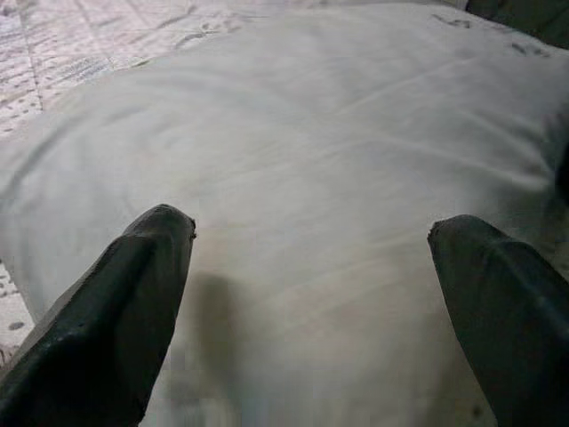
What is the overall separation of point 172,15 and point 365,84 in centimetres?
66.7

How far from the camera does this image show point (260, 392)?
101mm

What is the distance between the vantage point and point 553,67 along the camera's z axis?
0.337 meters

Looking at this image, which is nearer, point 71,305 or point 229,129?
point 71,305

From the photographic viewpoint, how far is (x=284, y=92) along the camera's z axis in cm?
19.5

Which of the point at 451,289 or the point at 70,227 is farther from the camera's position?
the point at 70,227

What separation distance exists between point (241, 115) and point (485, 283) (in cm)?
13.8

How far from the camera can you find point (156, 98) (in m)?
0.200

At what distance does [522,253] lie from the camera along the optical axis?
0.234 feet

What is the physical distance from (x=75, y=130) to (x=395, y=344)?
0.192 meters

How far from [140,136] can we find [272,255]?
0.100m

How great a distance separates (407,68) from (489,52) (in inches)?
4.21

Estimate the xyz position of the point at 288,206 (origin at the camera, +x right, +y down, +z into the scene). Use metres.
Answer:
(0.002, -0.001, 0.138)

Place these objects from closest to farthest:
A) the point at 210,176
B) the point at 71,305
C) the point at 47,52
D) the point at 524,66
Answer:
1. the point at 71,305
2. the point at 210,176
3. the point at 524,66
4. the point at 47,52

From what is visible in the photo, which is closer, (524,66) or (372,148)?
(372,148)

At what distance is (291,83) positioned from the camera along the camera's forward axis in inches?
7.94

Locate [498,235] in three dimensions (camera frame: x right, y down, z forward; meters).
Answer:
(0.048, 0.006, 0.080)

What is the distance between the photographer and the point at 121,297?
62mm

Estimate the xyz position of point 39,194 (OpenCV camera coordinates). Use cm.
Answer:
(-12.5, -0.7, 18.6)

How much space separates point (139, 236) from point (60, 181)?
0.134 meters

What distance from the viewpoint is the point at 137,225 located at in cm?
8.4

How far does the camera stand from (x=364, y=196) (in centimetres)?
14.4

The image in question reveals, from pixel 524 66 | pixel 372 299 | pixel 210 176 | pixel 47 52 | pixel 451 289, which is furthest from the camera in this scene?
pixel 47 52
